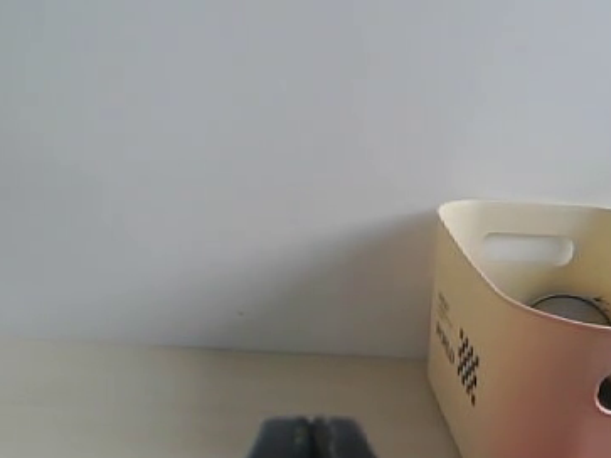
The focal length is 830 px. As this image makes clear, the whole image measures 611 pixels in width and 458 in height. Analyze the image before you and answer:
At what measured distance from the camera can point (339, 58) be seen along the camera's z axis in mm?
604

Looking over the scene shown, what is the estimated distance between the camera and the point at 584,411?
44.0 centimetres

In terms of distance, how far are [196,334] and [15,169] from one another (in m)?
0.19

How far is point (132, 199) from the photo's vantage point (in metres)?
0.64

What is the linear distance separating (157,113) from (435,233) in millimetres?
234

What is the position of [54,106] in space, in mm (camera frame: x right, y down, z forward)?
(-184, -89, 615)

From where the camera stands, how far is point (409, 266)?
2.185 feet

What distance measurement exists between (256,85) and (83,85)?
0.412 ft

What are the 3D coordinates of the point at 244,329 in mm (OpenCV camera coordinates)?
(-50, 83, 685)

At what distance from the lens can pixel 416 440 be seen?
574 millimetres

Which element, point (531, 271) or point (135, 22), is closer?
point (135, 22)

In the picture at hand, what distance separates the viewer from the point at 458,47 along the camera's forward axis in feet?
1.98

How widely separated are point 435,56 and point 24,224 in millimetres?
338

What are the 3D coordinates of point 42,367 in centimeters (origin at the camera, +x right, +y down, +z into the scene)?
(-20.4, 10.8, 64.4)

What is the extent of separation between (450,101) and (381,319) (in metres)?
0.19

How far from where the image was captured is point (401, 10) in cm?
59.2

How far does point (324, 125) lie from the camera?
24.49 inches

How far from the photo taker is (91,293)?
67.1cm

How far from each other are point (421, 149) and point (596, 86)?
5.28 inches

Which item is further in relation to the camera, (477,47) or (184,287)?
(184,287)

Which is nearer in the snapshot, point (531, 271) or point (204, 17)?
point (204, 17)
